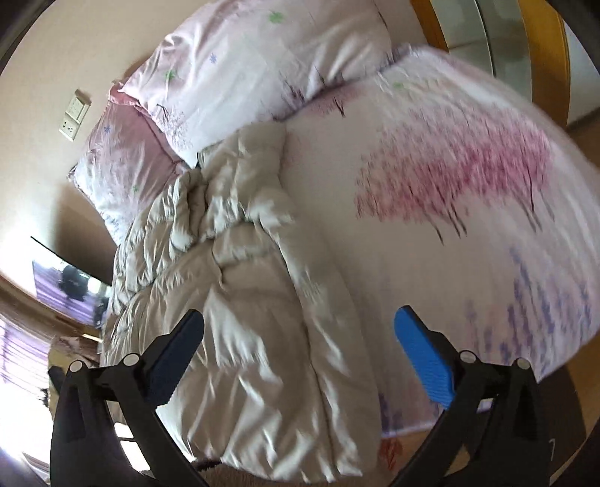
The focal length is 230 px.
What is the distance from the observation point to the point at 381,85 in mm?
304

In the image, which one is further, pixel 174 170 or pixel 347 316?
pixel 174 170

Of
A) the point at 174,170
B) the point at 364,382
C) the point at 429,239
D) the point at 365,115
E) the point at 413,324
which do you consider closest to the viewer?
the point at 413,324

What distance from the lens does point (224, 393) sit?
0.127 meters

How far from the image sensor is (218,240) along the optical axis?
9.66 inches

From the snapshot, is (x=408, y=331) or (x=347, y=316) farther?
(x=347, y=316)

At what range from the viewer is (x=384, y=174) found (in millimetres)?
226

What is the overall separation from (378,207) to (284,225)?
93 mm

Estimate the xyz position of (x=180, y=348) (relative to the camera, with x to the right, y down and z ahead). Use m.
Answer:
(-0.048, 0.044, 0.079)

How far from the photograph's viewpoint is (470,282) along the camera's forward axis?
13.6 centimetres

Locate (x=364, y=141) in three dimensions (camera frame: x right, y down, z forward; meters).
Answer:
(0.083, -0.128, 0.264)

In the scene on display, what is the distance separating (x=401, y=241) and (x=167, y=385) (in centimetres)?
19.0

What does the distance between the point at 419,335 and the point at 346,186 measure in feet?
0.635

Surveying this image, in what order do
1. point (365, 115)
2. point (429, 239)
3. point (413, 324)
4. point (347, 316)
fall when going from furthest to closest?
point (365, 115) → point (429, 239) → point (347, 316) → point (413, 324)

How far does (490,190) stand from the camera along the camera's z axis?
15.0cm

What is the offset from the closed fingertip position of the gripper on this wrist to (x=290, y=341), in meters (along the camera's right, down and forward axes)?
(-0.007, 0.029, 0.015)

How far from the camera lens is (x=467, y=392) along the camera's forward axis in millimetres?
45

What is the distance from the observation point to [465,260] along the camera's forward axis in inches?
5.70

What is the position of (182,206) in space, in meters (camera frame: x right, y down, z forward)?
(-0.158, -0.049, 0.282)

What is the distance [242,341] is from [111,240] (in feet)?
3.542

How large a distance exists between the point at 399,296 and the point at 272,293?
98 mm

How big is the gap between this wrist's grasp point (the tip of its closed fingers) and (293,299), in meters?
0.038

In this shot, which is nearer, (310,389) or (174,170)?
(310,389)

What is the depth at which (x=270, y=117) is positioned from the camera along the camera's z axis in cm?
38.0

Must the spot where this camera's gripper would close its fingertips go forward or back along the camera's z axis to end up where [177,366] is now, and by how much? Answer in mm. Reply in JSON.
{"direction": "back", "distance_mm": 56}

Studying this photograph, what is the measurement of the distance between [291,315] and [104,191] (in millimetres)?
706

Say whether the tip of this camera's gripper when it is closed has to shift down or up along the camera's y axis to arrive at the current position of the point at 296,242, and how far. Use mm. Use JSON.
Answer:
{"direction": "up", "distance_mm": 36}
